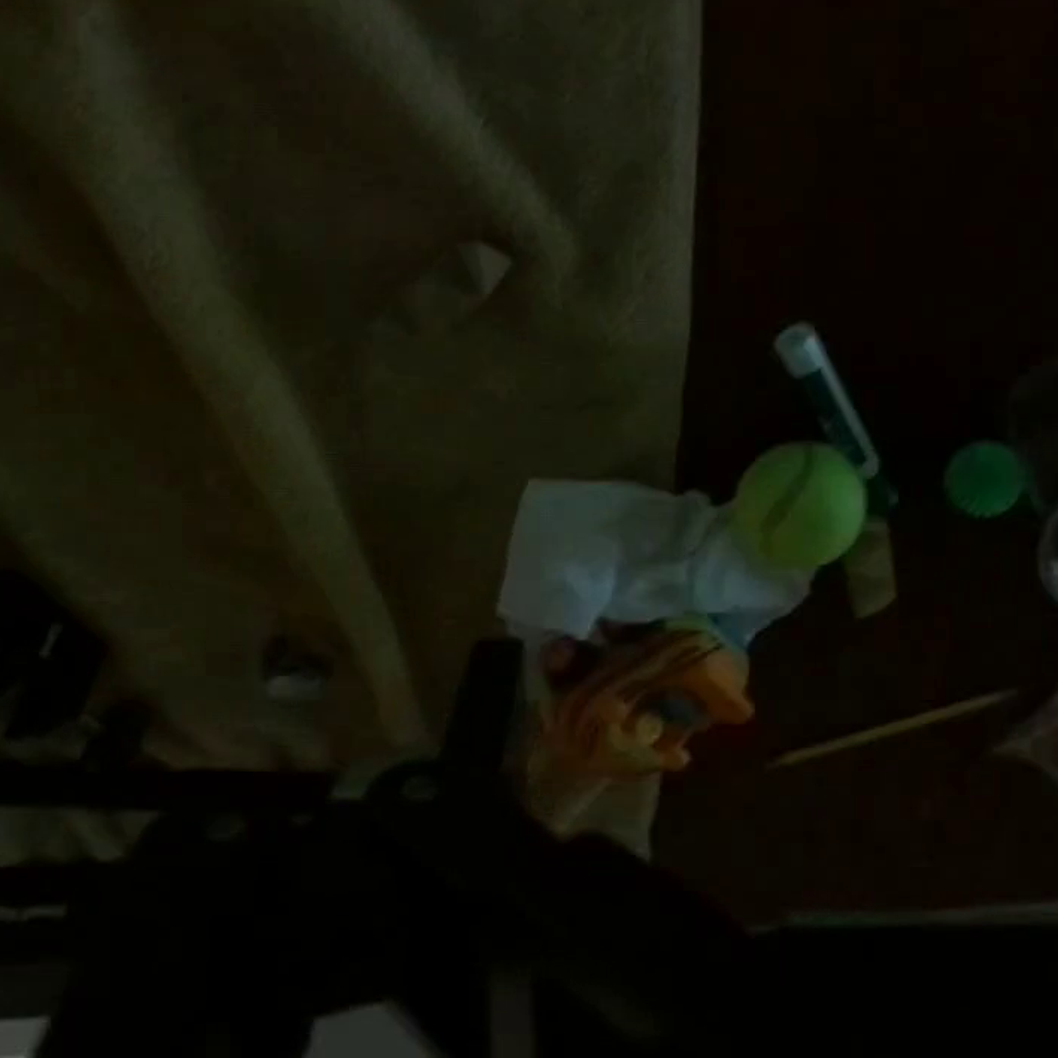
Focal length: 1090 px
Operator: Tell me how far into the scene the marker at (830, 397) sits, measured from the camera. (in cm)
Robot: 51.6 centimetres.
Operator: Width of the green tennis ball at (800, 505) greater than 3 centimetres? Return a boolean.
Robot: True
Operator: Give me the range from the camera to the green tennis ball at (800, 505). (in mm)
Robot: 514 millimetres.
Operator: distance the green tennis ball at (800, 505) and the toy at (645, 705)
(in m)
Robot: 0.151 metres.
